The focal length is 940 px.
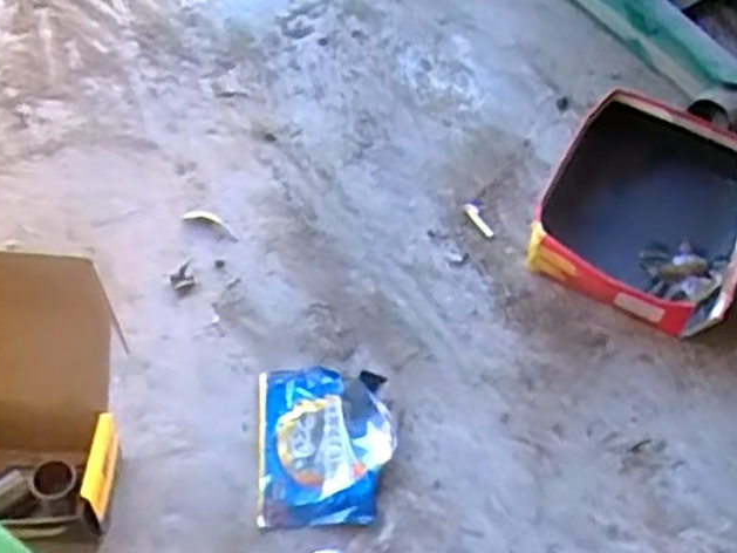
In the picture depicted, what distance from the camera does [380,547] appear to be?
0.656 metres

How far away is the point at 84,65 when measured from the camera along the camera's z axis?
2.906 feet

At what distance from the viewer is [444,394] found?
725 millimetres

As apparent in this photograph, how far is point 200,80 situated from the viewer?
0.883 m

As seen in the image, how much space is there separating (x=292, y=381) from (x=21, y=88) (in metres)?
0.392

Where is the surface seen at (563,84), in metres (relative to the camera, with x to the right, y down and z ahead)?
(0.190, -0.187, 0.913)

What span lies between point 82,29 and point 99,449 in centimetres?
46.4

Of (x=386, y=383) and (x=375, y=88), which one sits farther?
(x=375, y=88)

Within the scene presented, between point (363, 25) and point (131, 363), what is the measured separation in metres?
0.440

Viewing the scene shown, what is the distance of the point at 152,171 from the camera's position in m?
0.823

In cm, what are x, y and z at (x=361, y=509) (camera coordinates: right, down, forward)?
(-0.5, 16.5, 66.5)

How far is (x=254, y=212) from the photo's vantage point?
815 millimetres

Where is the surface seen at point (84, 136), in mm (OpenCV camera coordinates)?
(-254, -126, 847)

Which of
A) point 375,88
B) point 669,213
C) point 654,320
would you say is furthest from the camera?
point 375,88

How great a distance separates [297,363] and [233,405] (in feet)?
0.189

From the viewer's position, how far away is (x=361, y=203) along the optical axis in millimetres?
827

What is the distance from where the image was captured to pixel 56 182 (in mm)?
813

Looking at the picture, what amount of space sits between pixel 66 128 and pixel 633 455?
1.838 feet

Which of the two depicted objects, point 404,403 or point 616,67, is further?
point 616,67

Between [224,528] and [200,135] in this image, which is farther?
[200,135]

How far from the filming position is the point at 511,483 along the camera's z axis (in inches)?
27.31

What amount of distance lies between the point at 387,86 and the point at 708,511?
48.2 cm

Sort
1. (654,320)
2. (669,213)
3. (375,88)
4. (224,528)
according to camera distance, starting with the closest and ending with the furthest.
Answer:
(224,528) < (654,320) < (669,213) < (375,88)
